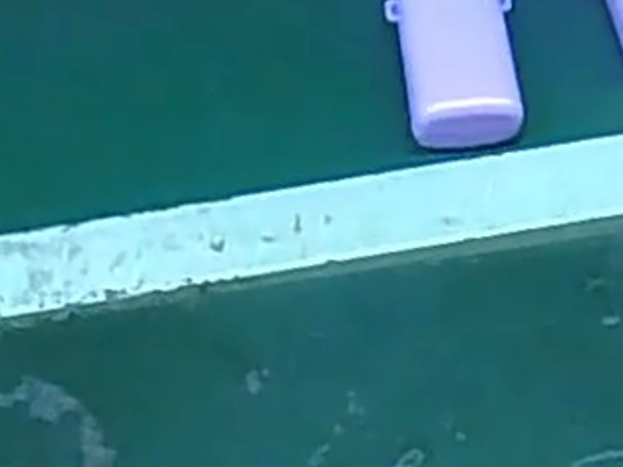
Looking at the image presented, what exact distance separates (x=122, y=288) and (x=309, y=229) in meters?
0.074

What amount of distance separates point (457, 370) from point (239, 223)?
10.8cm

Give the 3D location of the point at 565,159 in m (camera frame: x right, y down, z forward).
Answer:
(0.100, -0.029, 0.511)

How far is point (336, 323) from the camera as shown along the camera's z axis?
48.4 centimetres

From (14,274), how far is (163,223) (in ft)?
0.194

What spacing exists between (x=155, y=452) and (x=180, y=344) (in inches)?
1.81

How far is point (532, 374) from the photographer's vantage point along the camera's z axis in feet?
1.503

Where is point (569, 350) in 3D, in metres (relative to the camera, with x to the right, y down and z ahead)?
(0.092, 0.042, 0.462)

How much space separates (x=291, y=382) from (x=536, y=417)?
89 millimetres

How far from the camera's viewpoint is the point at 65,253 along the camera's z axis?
51.9 centimetres

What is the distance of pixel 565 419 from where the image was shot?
1.456 feet

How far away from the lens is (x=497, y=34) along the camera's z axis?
0.548 metres

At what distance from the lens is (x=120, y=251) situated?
51.4 centimetres

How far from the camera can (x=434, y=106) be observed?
20.78 inches

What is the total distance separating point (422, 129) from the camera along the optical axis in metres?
0.530

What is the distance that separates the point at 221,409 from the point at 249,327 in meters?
0.036

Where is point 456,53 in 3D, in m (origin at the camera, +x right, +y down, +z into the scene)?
(0.060, -0.074, 0.543)

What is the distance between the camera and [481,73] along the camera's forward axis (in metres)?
0.536
